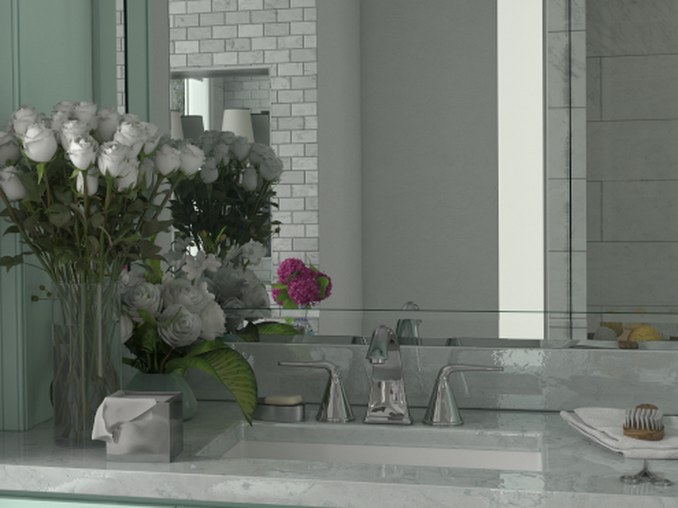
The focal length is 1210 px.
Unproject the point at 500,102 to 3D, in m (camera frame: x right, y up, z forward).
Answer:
(0.34, 0.32, 2.62)

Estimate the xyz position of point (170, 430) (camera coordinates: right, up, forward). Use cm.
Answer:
(-29, -31, 210)

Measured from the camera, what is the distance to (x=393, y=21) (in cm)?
265

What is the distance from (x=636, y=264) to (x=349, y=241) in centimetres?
60

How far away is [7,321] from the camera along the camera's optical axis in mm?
2360

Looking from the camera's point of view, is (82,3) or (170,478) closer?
(170,478)

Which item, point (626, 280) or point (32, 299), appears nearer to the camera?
point (32, 299)

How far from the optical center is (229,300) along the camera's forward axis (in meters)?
2.74

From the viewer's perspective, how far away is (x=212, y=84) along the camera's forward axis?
2718 millimetres

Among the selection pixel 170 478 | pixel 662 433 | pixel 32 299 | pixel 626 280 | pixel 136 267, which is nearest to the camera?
pixel 170 478

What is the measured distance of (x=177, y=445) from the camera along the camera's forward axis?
7.08ft

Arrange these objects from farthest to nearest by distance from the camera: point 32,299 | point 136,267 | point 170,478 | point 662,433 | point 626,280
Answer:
point 136,267 → point 626,280 → point 32,299 → point 662,433 → point 170,478

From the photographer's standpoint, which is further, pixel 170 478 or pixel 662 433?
pixel 662 433

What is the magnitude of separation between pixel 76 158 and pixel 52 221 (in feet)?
0.47

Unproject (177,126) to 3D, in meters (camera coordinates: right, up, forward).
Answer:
(-0.37, 0.29, 2.74)

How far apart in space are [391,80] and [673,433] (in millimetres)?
943

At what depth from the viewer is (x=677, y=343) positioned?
2.58 metres

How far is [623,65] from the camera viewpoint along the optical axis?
8.47 ft

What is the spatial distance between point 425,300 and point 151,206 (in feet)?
2.37

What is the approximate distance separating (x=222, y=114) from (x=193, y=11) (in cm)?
24

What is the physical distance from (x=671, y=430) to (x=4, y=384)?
1.26 metres

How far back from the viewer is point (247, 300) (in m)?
2.73

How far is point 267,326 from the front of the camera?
8.89 ft
